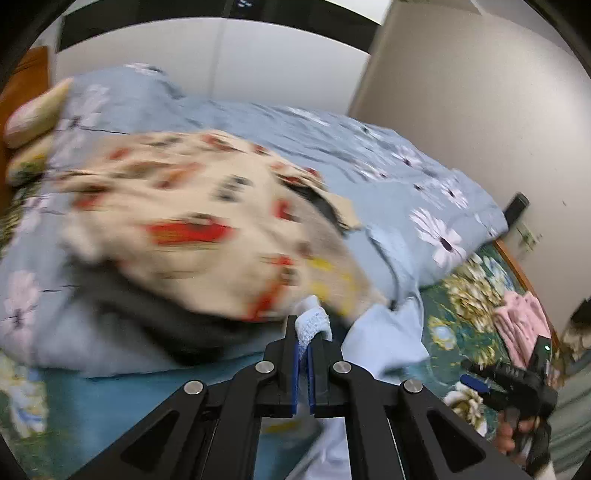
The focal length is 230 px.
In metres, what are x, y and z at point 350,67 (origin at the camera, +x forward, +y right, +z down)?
(1.277, 0.381, -1.249)

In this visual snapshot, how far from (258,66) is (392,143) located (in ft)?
3.06

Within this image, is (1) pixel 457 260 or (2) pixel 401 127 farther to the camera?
(2) pixel 401 127

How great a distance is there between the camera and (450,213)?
25.50 inches

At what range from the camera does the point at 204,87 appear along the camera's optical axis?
109.7cm

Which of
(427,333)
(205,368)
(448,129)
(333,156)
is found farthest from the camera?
(448,129)

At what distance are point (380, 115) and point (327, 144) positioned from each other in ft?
8.56

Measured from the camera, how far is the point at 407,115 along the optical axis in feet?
7.64

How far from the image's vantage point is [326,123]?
1015 millimetres

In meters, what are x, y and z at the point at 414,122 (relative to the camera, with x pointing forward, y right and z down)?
(2.252, 1.422, -1.459)

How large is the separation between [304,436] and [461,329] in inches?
16.89

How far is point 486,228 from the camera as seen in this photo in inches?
26.89

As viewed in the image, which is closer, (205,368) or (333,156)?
(205,368)

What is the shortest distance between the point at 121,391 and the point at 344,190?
25.56 inches

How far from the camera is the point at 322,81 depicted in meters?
1.31

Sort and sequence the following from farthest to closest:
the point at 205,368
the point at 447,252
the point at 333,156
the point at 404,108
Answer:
1. the point at 404,108
2. the point at 333,156
3. the point at 447,252
4. the point at 205,368

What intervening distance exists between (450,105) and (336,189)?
2.31 meters

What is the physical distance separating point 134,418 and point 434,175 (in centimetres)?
120.9

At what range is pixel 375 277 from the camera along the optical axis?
41.0 cm

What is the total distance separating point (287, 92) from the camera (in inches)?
51.90

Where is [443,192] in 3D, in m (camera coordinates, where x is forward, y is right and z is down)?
(0.779, 0.595, -0.207)

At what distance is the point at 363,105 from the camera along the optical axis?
3.02m

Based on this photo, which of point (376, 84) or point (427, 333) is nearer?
point (427, 333)
